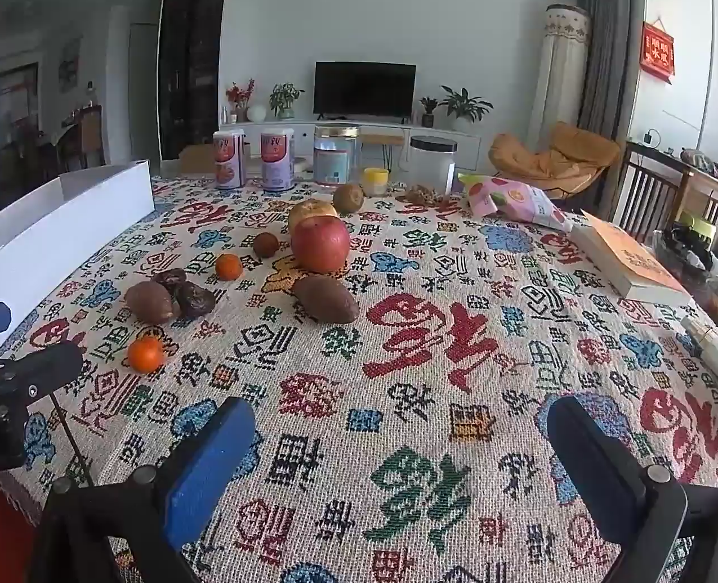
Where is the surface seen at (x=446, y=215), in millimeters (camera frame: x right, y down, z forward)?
(147, -130, 566)

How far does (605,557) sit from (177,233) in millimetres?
615

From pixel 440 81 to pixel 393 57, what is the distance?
1.526 feet

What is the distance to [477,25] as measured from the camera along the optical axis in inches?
86.33

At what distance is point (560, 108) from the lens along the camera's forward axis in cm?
211.9

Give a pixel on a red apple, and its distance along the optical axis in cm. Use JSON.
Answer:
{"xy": [321, 243], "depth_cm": 36.3}

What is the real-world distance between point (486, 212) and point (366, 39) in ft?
9.22

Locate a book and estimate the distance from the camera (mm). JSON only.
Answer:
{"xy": [633, 264], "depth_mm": 378}

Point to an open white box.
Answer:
(45, 233)

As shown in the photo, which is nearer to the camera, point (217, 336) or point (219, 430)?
point (219, 430)

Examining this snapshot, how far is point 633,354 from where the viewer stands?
0.28m

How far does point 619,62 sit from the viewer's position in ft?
5.04

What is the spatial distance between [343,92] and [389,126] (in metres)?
0.53

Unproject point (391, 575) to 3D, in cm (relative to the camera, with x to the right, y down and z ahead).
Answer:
(1.2, 15.0, 13.7)

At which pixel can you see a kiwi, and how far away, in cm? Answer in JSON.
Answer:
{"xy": [349, 198], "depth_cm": 53.3}

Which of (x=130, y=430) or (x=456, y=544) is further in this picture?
(x=130, y=430)

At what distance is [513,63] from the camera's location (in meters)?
2.30

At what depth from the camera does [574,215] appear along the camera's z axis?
25.25 inches

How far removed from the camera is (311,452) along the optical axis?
8.08 inches

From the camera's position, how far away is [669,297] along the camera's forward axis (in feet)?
1.15

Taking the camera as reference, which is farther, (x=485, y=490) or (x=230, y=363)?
(x=230, y=363)

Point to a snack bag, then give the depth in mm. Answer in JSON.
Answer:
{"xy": [512, 202], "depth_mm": 538}
